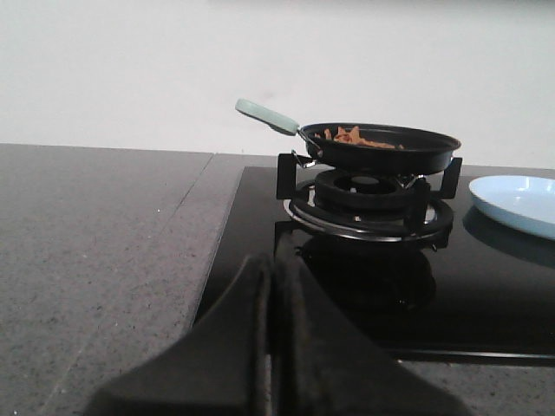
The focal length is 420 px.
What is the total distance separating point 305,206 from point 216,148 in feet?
1.12

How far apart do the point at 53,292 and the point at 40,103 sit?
51.6 centimetres

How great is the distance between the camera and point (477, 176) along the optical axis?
0.67 meters

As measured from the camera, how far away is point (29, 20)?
668 mm

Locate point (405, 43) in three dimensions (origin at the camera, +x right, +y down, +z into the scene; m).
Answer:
(0.204, -0.233, 0.686)

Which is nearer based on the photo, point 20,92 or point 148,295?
point 148,295

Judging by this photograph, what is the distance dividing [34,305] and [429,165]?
0.34 metres

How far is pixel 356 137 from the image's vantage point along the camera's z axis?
486 millimetres

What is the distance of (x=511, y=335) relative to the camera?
0.894ft

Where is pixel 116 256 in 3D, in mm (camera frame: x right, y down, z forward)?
(-137, 58, 362)

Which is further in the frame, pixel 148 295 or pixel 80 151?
pixel 80 151

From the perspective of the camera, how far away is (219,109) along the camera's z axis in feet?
2.36

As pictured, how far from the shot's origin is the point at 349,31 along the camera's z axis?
0.68 meters

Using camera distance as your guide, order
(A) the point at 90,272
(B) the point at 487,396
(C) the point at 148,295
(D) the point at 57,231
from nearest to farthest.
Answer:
(B) the point at 487,396, (C) the point at 148,295, (A) the point at 90,272, (D) the point at 57,231

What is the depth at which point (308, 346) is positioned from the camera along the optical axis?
0.241 feet

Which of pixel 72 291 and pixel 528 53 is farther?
pixel 528 53

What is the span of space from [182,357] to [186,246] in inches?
12.88

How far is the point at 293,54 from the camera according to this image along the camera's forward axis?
0.69m

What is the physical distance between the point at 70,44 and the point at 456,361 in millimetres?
694

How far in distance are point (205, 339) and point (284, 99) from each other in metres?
0.67

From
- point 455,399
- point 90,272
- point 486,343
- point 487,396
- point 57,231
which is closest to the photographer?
point 455,399

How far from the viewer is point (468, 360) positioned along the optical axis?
255mm

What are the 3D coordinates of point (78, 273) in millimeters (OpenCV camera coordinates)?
(-155, 66, 333)
